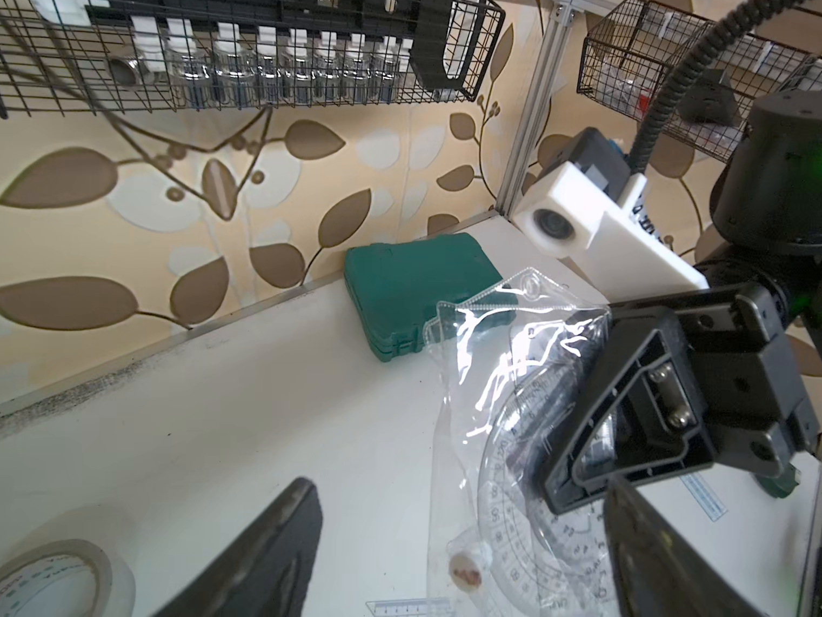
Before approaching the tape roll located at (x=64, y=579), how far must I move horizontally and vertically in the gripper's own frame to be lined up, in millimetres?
Left by 337 mm / down by 255 mm.
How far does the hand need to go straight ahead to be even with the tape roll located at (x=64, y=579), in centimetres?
10.8 cm.
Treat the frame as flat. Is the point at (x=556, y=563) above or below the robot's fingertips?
Below.
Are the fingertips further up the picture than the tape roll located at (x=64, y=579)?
Yes.
